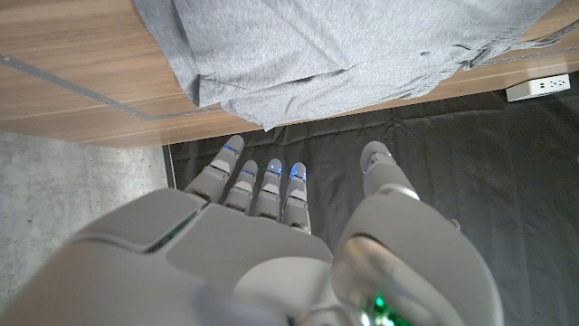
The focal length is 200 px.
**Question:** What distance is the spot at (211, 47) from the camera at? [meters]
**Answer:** 0.212 meters

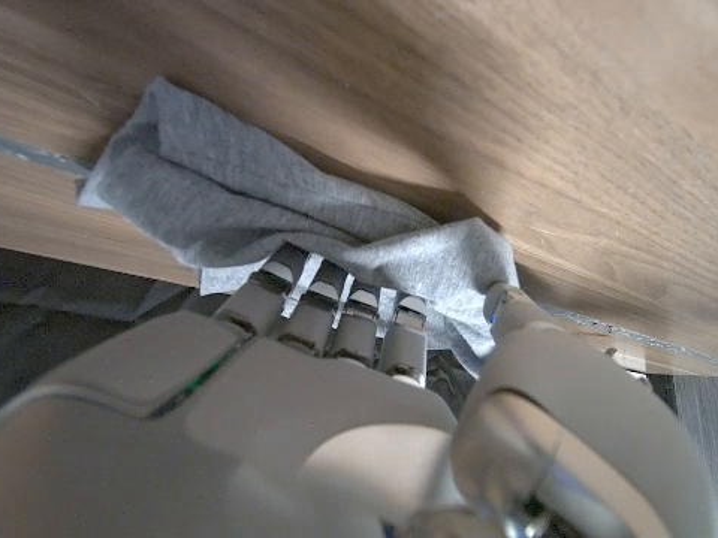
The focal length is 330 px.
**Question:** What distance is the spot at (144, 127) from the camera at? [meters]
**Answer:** 0.096 meters

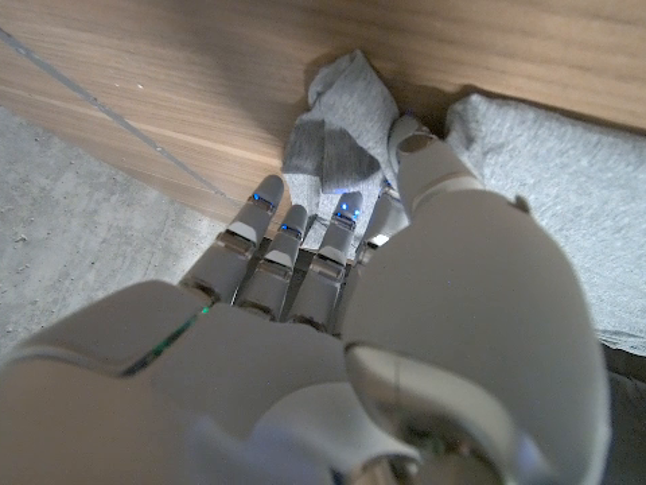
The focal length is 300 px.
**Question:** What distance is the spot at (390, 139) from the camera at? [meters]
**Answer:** 0.126 meters

